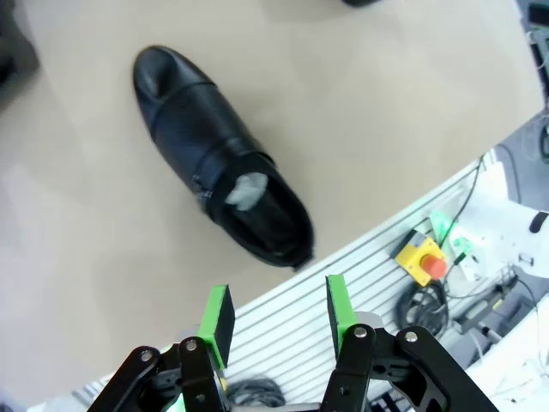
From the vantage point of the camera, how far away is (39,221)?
310 mm

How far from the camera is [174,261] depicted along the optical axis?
36.0 cm

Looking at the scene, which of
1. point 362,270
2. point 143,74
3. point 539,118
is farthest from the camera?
point 539,118

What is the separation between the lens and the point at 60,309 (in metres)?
0.34

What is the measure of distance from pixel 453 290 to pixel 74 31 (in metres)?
0.84

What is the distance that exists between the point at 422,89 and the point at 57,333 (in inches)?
24.39

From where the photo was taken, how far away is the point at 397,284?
0.61 m

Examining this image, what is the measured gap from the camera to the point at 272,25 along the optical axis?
31.4cm

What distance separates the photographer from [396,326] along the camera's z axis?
64.5cm

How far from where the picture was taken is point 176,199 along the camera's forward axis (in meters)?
0.34

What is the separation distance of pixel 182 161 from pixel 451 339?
0.80 m

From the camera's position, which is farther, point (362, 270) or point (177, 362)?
point (362, 270)

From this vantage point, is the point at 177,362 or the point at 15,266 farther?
the point at 15,266

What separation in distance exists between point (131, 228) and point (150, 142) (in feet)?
0.34

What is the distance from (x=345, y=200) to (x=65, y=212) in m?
0.35

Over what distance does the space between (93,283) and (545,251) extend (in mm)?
667

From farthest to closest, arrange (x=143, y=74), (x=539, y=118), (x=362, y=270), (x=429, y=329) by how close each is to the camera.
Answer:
(x=539, y=118) > (x=429, y=329) > (x=362, y=270) > (x=143, y=74)

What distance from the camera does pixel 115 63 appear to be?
0.29m

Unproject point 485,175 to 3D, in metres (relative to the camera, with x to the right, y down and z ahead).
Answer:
(0.466, -0.080, 0.583)

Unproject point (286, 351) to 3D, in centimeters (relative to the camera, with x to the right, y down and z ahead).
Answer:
(2.1, 28.6, 59.2)

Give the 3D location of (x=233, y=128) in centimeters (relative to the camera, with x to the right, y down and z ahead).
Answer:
(-3.9, -7.5, 27.3)

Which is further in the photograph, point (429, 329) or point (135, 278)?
point (429, 329)

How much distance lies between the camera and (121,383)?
81mm
